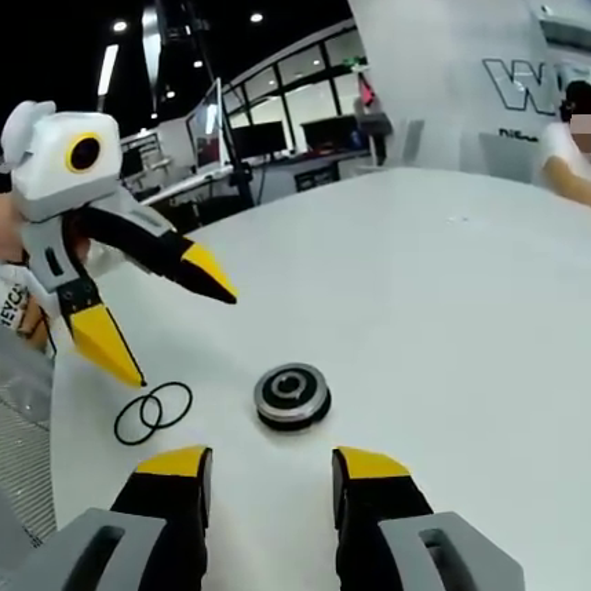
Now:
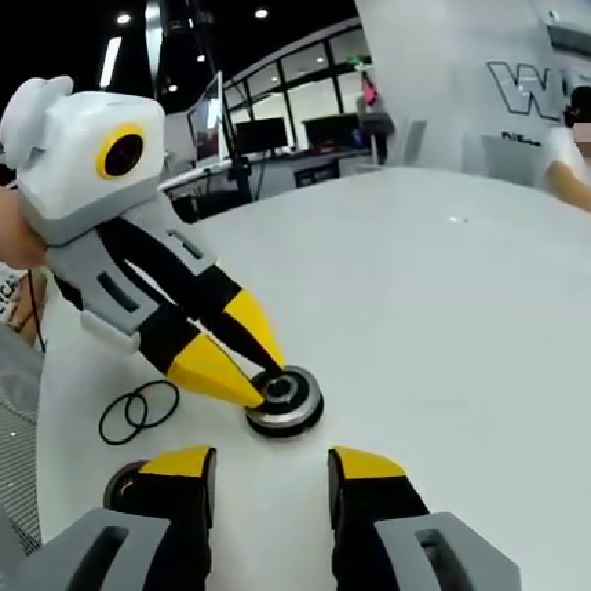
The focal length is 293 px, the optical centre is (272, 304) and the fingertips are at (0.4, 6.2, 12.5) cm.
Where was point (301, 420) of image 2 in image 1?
[309, 414]
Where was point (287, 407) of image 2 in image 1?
[295, 402]
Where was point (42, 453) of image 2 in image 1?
[56, 457]
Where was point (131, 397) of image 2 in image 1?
[145, 399]
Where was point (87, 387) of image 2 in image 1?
[101, 390]
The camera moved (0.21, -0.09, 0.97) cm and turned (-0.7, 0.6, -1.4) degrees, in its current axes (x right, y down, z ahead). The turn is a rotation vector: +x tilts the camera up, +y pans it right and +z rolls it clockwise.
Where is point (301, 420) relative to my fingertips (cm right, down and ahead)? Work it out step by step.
Match in image 1: (309, 414)
Lens distortion: small
With the camera's turn undone = (309, 414) rotated by (0.7, -0.6, 1.4) degrees = (303, 411)
Disparity in y = 411 − 420 = -9 px, too small to triangulate
Estimated depth ≈ 13.6 cm
Right of the camera ≈ 1.4 cm
Down from the camera ≈ 5.7 cm
Offset = (right, down, depth) − fingertips = (1.4, 5.7, 13.6) − (0.4, 6.2, 12.5) = (1.0, -0.5, 1.1) cm
Between the fingers? maybe
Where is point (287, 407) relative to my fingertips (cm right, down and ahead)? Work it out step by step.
Match in image 1: (295, 402)
Lens distortion: small
With the camera's turn undone = (295, 402) rotated by (0.7, -0.6, 1.4) degrees = (289, 398)
Disparity in y = 398 − 407 = -9 px, too small to triangulate
Estimated depth ≈ 14.0 cm
Right of the camera ≈ 0.7 cm
Down from the camera ≈ 5.1 cm
Offset = (right, down, depth) − fingertips = (0.7, 5.1, 14.0) − (0.4, 6.2, 12.5) = (0.3, -1.1, 1.5) cm
Between the fingers? maybe
